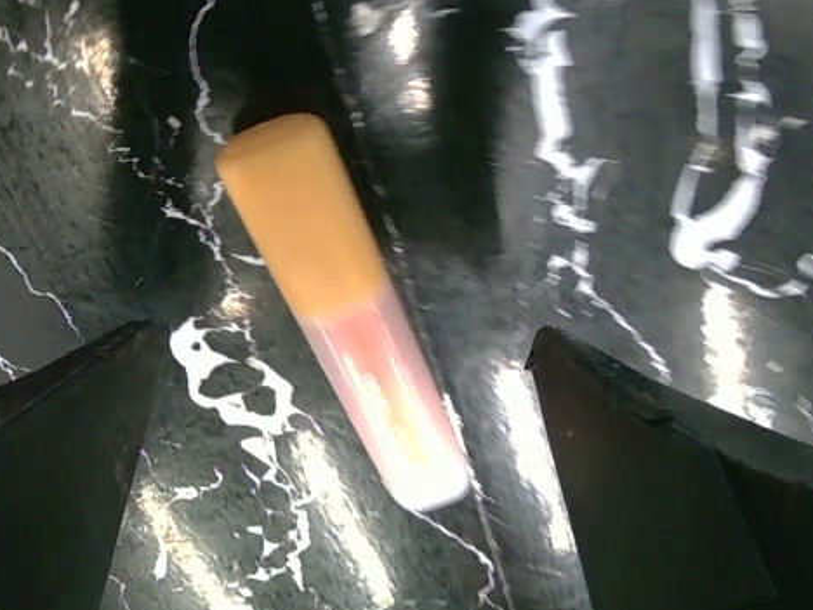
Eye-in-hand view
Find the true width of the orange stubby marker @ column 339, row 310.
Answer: roughly 2.3 cm
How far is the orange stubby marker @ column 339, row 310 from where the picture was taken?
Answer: About 15.1 cm.
